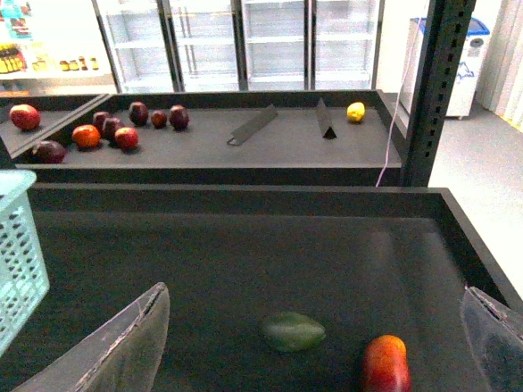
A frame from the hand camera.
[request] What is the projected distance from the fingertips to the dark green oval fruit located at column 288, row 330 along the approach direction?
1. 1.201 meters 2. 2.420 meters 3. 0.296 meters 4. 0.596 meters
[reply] 3. 0.296 meters
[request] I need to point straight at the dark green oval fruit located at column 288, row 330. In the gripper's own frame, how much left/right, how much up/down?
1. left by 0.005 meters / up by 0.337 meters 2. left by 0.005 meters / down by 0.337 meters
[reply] 2. left by 0.005 meters / down by 0.337 meters
